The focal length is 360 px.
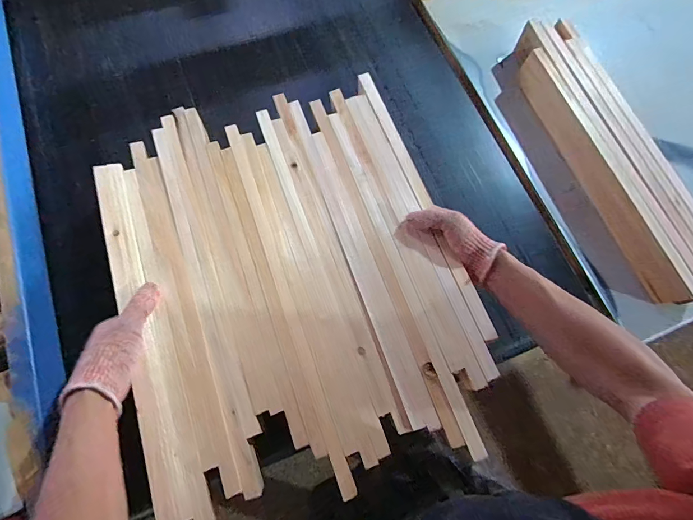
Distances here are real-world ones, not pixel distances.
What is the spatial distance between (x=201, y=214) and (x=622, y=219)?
0.678 m

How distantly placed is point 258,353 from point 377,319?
16.6cm

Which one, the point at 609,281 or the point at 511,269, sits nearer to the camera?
the point at 511,269

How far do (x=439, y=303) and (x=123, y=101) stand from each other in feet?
2.214

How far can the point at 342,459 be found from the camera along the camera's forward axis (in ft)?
1.486

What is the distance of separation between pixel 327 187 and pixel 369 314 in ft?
0.676

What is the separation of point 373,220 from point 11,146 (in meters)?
0.597

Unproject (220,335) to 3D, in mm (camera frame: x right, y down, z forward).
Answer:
(-169, 101, 488)

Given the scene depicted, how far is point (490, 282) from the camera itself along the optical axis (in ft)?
1.645

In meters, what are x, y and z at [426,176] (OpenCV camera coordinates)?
(0.147, -0.152, 0.666)

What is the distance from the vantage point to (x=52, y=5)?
76.5 cm

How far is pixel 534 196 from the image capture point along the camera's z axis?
2.140ft

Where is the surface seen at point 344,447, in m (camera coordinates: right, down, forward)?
(-0.002, 0.235, 0.457)

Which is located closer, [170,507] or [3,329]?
[170,507]

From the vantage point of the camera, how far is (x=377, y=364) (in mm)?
485

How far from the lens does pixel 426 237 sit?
525 mm

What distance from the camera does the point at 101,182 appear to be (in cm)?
53.5

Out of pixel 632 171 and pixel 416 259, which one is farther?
pixel 632 171

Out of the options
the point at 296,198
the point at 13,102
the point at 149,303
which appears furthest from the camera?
the point at 13,102

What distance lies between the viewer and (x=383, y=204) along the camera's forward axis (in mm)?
548

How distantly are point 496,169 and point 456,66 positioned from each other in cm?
22.9

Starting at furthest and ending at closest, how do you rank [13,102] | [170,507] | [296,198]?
[13,102]
[296,198]
[170,507]

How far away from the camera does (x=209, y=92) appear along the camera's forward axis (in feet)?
2.199
